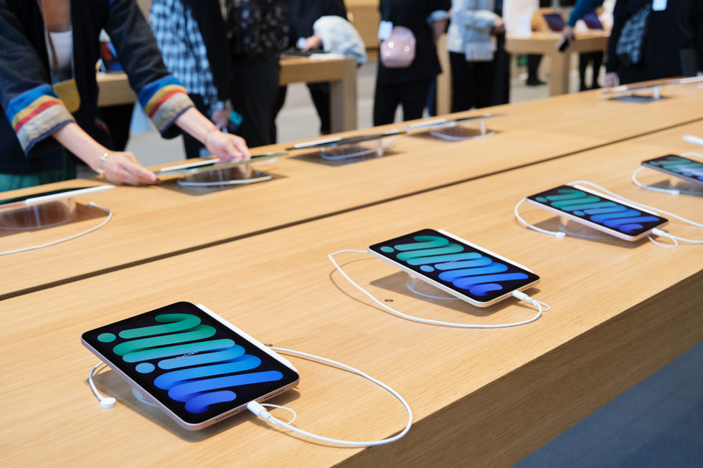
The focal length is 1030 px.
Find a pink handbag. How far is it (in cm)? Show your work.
Position in the image: (398, 49)
Endpoints: (391, 67), (405, 27)
Size in the image = √((405 − 391)² + (67 − 27)²) = 42 px
True size ≈ 19.1 cm
Distance from the camera = focal length × true size / size in the image = 1030 × 19.1 / 42 = 468.4 cm
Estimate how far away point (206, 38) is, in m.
3.494
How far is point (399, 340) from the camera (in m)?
1.758
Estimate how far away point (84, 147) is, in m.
2.443
